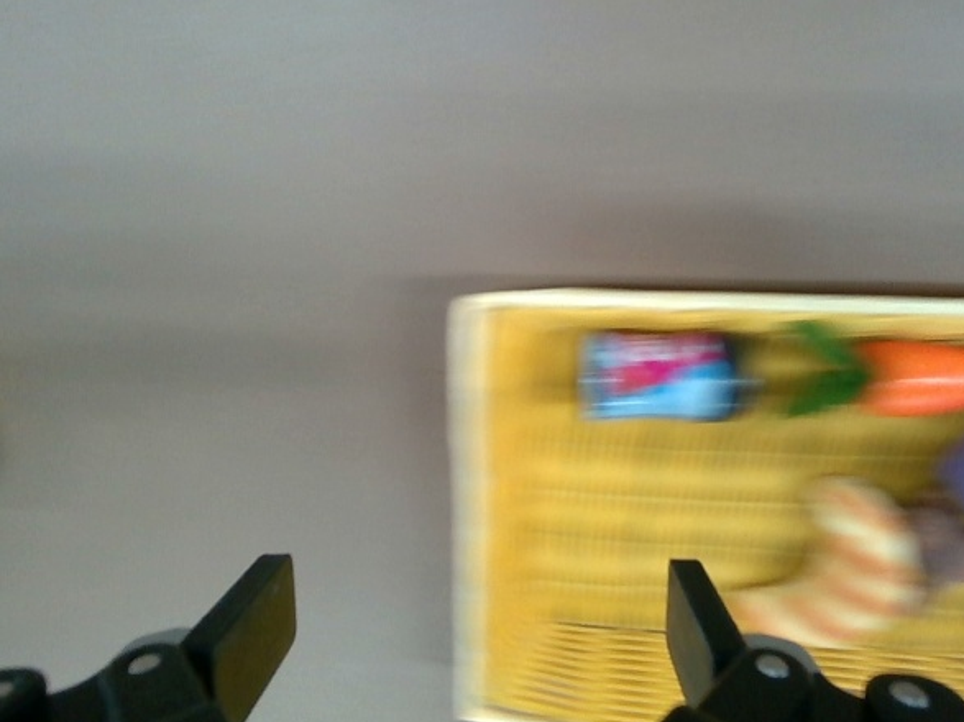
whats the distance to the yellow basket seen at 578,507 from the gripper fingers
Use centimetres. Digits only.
23.9
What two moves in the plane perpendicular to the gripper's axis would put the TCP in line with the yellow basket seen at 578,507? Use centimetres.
4.4 to the right, then 7.0 down
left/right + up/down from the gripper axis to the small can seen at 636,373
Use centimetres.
6.5 to the right, then 2.7 up
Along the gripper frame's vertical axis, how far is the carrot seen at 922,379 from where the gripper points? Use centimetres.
2.3 up
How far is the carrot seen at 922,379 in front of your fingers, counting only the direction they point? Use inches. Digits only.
6.1
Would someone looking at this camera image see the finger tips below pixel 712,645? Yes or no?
No
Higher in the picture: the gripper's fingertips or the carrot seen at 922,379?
The carrot seen at 922,379
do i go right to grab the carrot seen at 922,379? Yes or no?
Yes
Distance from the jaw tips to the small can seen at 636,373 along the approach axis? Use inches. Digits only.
6.0
